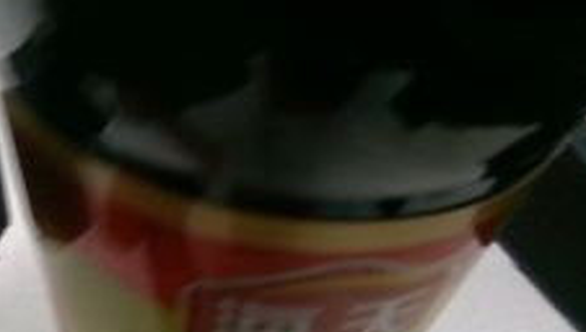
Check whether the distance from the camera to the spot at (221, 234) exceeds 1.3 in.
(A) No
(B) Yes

(B)

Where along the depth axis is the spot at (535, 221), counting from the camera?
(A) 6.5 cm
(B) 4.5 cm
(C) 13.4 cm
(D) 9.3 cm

(D)

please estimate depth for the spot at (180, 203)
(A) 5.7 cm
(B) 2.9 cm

(A)

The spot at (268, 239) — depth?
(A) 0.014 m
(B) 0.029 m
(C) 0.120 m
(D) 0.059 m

(D)

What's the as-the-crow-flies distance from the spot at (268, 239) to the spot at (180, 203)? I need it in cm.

1.0 cm

